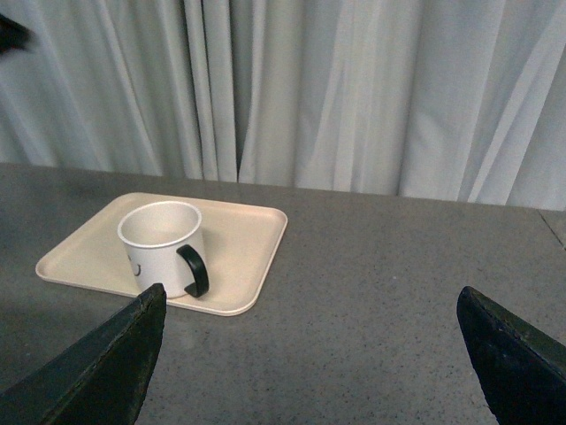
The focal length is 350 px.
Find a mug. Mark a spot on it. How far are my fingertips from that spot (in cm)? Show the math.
Where the fingertips would meet: pixel (311, 295), depth ~ 10.0 cm
Mug: pixel (160, 234), depth ~ 46.3 cm
Forward = object depth - fingertip depth = 46.3 - 10.0 = 36.3 cm
Right of the fingertips ~ -17.0 cm
Down from the fingertips ~ 0.1 cm
Straight-line distance = sqrt(forward**2 + right**2 + down**2) = sqrt(36.3**2 + (-17.0)**2 + 0.1**2) = 40.1 cm
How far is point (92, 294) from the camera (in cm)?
43.7
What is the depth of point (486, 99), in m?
0.50
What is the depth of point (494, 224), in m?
0.56
